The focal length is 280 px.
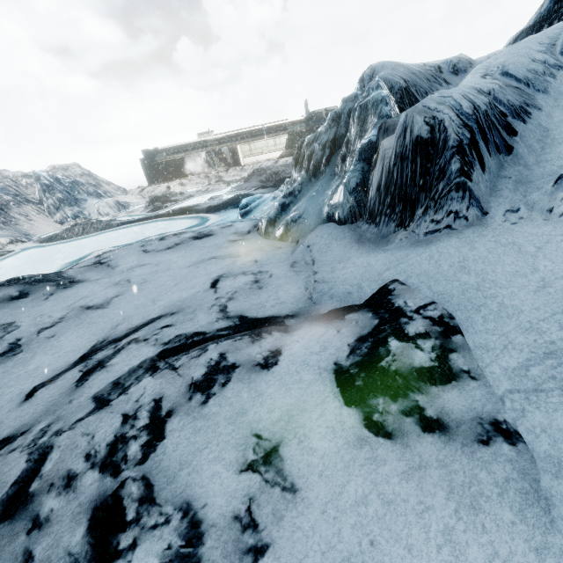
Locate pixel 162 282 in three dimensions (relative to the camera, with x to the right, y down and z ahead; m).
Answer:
(-3.71, 0.04, 8.76)

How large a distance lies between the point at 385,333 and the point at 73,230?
23.6m

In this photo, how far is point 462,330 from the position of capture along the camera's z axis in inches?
147

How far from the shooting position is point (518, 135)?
5703 millimetres

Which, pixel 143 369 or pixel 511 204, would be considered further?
pixel 511 204

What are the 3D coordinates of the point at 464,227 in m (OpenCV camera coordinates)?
(3.36, -0.99, 5.15)

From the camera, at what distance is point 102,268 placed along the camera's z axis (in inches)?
463

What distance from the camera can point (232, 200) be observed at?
728 inches

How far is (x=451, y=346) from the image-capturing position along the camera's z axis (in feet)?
11.7

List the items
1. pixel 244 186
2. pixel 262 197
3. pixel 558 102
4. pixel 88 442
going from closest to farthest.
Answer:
pixel 88 442 < pixel 558 102 < pixel 262 197 < pixel 244 186

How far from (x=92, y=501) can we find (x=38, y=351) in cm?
524

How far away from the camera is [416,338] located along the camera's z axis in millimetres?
3738

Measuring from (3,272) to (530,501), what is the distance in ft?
73.5

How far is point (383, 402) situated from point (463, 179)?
172 inches

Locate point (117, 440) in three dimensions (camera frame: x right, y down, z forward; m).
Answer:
(-1.93, 1.87, 3.32)

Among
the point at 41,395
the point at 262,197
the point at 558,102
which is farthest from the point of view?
the point at 262,197

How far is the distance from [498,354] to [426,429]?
1.31 metres

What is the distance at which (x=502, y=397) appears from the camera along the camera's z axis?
2.95 meters

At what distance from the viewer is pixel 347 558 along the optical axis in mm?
2232

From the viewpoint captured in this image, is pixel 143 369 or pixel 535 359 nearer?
pixel 535 359

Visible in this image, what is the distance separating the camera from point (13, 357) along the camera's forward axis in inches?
249

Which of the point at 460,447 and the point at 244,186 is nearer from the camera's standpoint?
the point at 460,447

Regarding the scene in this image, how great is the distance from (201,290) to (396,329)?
5.13 meters
